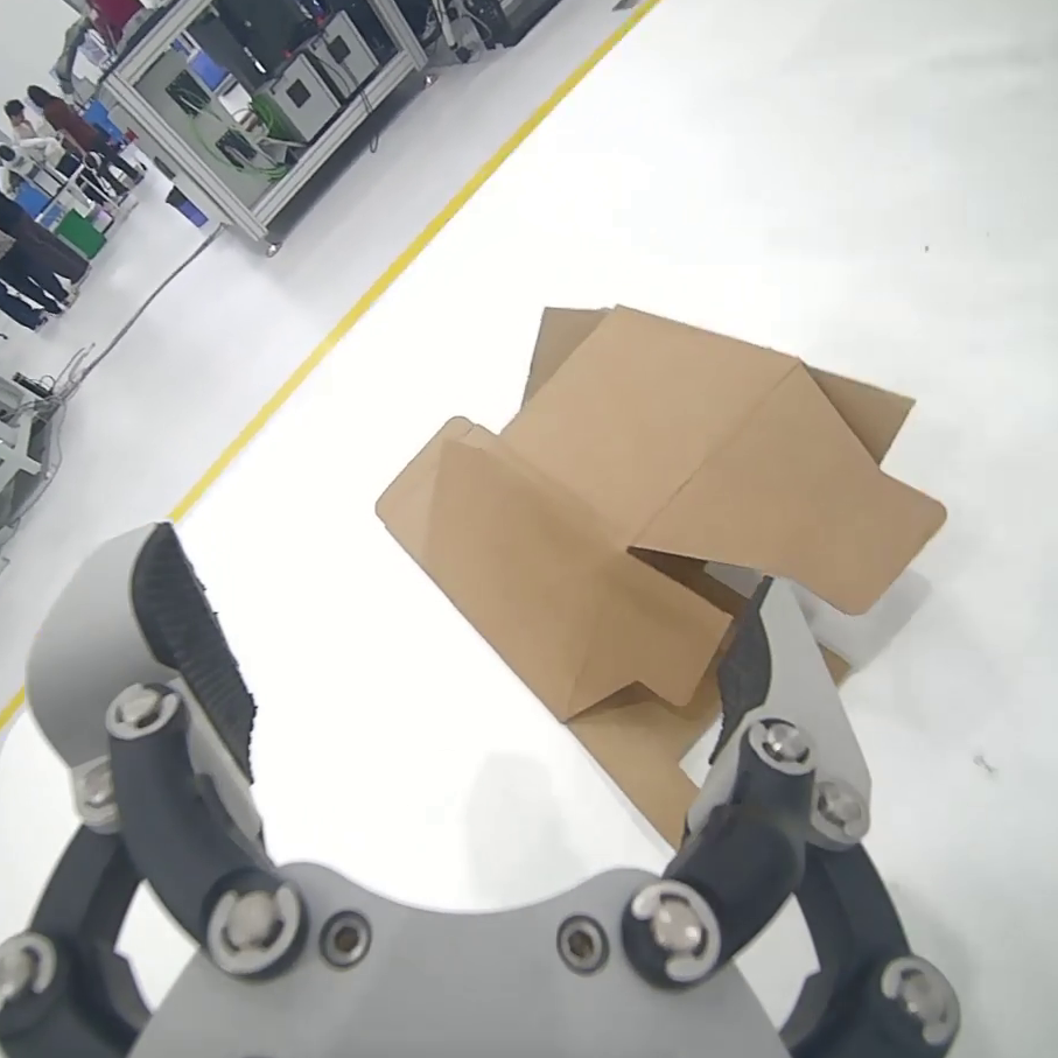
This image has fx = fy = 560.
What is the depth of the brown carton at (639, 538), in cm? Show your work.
Actual span ≈ 14.2 cm
Edges: (521, 678), (792, 357)
Apparent span = √((792 − 521)² + (678 − 357)²) = 420 px
Distance from the camera = focal length × actual span ÷ apparent span = 560 × 14.2 ÷ 420 = 18.9 cm
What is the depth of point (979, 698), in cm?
14.9
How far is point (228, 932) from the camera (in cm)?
5.6
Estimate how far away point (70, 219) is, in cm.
509.3
